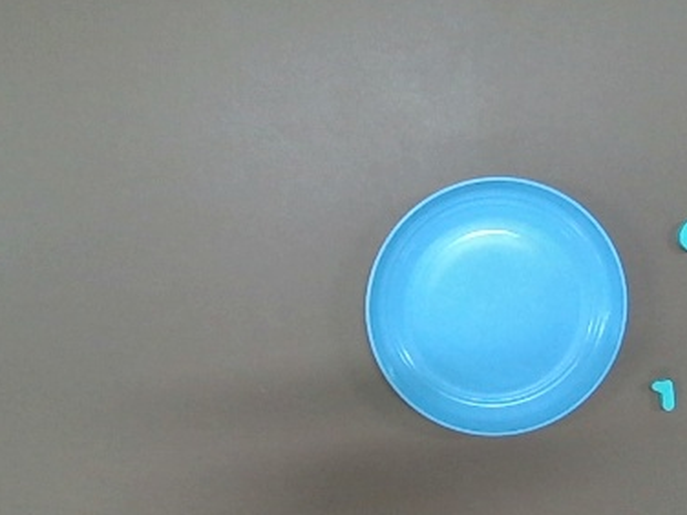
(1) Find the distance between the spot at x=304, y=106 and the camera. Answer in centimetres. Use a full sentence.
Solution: Relative to the camera, the spot at x=304, y=106 sits at a depth of 55.7 centimetres.
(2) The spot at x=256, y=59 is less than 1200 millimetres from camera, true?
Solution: Yes.
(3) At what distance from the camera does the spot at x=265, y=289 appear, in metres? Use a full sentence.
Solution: The distance between the lens and the spot at x=265, y=289 is 0.566 metres.
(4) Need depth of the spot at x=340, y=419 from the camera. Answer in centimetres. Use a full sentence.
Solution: Looking through the camera, the spot at x=340, y=419 is about 56.6 centimetres away.
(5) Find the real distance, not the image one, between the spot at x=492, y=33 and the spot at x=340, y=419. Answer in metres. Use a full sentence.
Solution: The direct distance between the spot at x=492, y=33 and the spot at x=340, y=419 works out to 0.320 metres.
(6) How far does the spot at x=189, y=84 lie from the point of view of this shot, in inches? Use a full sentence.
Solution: In camera coordinates, the spot at x=189, y=84 has a depth of 22.2 inches.
